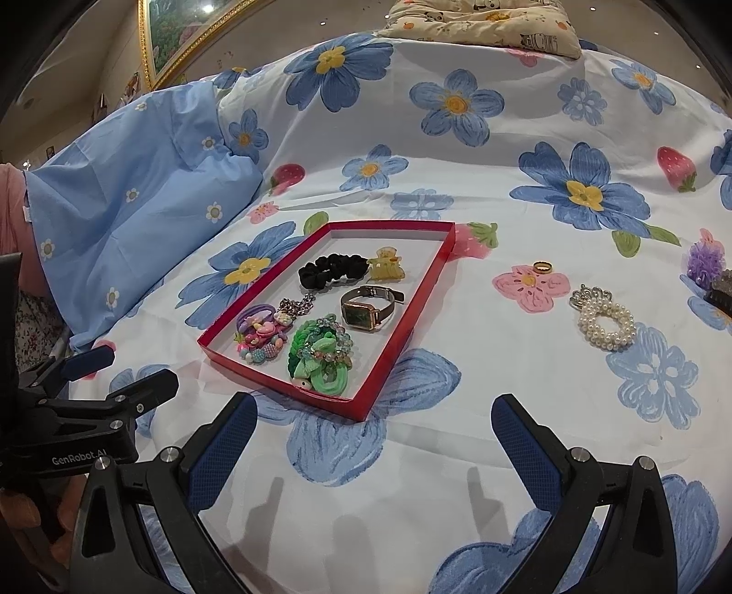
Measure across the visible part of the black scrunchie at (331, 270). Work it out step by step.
Physical span ≈ 8.7 cm
Edges: (299, 279), (367, 261)
Span in pixels = √((367 - 299)² + (279 - 261)²) = 70 px
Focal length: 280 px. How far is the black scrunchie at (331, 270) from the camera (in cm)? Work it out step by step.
Distance from the camera = focal length · physical span / span in pixels = 280 · 8.7 / 70 = 34.8 cm
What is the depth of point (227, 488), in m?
0.142
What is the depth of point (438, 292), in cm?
28.1
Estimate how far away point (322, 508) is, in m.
0.129
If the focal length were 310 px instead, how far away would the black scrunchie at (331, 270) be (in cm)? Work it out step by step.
Distance from the camera = focal length · physical span / span in pixels = 310 · 8.7 / 70 = 38.5 cm
